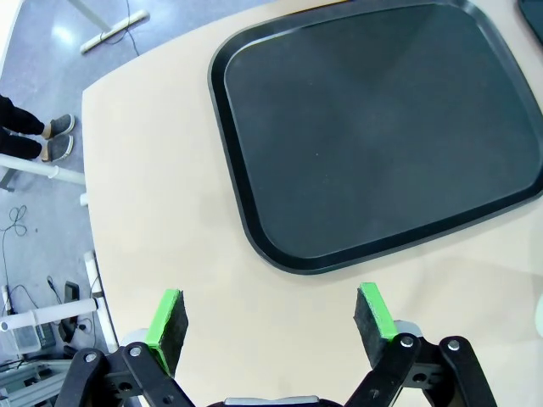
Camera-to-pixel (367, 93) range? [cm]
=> 28.0 centimeters
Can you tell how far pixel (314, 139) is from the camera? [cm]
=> 28.5 centimeters
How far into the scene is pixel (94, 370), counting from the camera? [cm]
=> 7.7 centimeters
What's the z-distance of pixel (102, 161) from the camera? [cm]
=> 33.2 centimeters
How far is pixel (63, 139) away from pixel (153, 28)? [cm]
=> 79.9 centimeters
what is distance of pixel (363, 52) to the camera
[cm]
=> 28.4 centimeters
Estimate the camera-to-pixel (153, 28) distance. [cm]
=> 142.8 centimeters
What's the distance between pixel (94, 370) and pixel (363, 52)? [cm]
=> 33.6 centimeters
